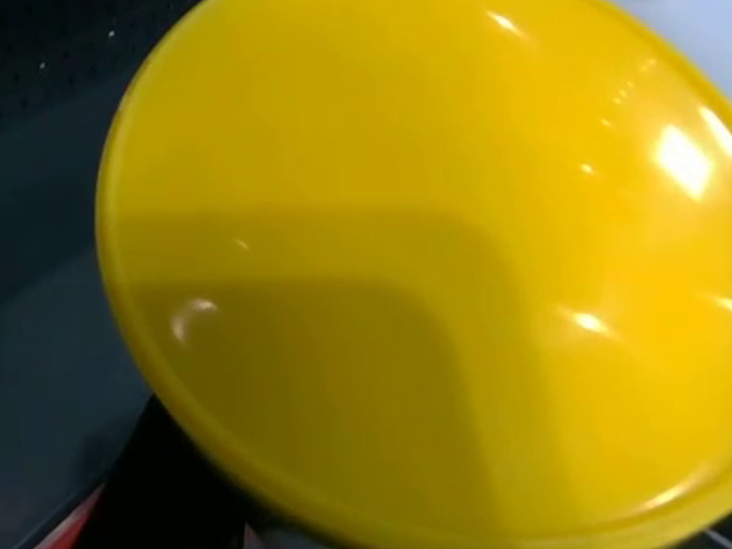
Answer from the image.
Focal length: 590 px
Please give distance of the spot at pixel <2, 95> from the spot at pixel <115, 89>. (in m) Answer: Around 0.104 metres.
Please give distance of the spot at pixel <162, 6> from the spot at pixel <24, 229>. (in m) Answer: Around 0.275 metres.
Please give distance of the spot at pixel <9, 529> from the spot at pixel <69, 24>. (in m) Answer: Around 0.401 metres.
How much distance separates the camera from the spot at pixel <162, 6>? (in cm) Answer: 56.6 centimetres.
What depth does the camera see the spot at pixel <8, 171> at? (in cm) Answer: 44.8 centimetres, roughly.
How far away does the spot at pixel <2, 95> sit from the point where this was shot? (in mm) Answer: Depth: 458 millimetres.
